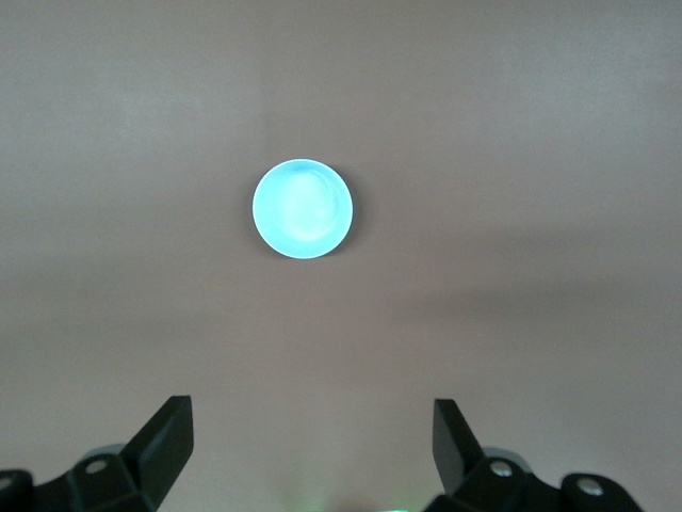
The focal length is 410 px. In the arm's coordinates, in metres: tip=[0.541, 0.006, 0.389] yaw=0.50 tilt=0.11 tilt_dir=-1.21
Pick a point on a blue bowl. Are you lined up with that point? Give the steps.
Blue bowl: at (303, 208)
Where the gripper would land: (336, 243)
Error right in the image ~ -0.044 m
Error up in the image ~ 0.039 m
Image right, in the arm's axes = (cos(yaw), sin(yaw)) = (cos(0.50), sin(0.50)) = (0.878, 0.479)
Image up, in the arm's axes = (-sin(yaw), cos(yaw)) = (-0.479, 0.878)
Move = error right * image right + error up * image up = -0.044 * (0.878, 0.479) + 0.039 * (-0.479, 0.878) = (-0.057, 0.013) m
New position = tip + move = (0.541, 0.006) + (-0.057, 0.013) = (0.484, 0.019) m
Length of the move = sqrt((-0.057)**2 + 0.013**2) = 0.058 m
Lined up (within 0.02 m)? 0.058 >= 0.02, so no
